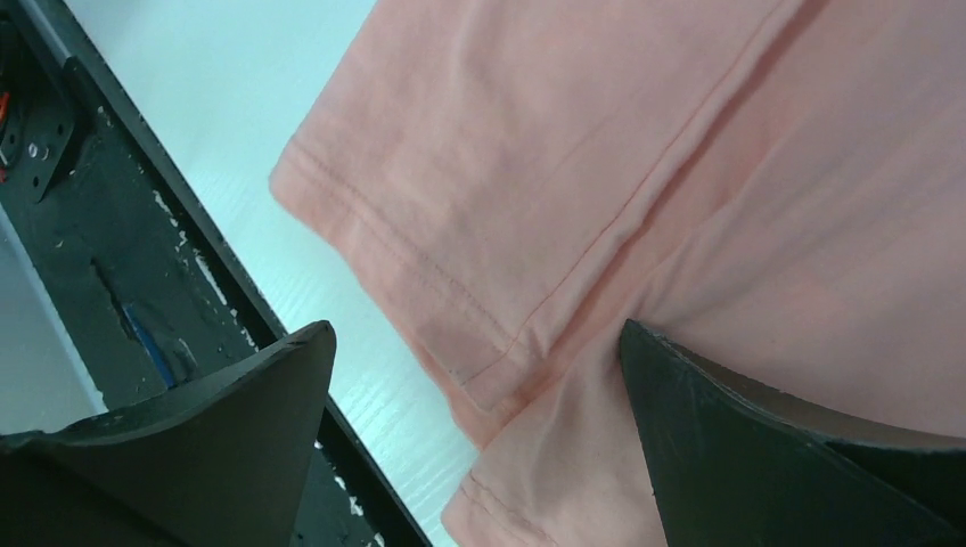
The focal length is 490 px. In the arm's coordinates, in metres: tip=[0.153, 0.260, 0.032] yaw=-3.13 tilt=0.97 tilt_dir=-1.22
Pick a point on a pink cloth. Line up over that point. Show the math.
Pink cloth: pixel (572, 165)
Spot straight below the gripper: (505, 325)
Gap right in the image ≈ 0.024 m
Gap up in the image ≈ 0.053 m
Image right, in the arm's axes = (cos(yaw), sin(yaw)) = (cos(-3.13), sin(-3.13)) = (-1.000, -0.012)
Image up, in the arm's axes = (-sin(yaw), cos(yaw)) = (0.012, -1.000)
Move = gap right · image right + gap up · image up = 0.024 · (-1.000, -0.012) + 0.053 · (0.012, -1.000) = (-0.023, -0.053) m
Target = tip + move = (0.153, 0.260) + (-0.023, -0.053) = (0.130, 0.207) m
Distance to move = √((-0.023)² + (-0.053)²) = 0.058 m
Lined up before the move (within 0.02 m)? 0.058 ≥ 0.02, so no
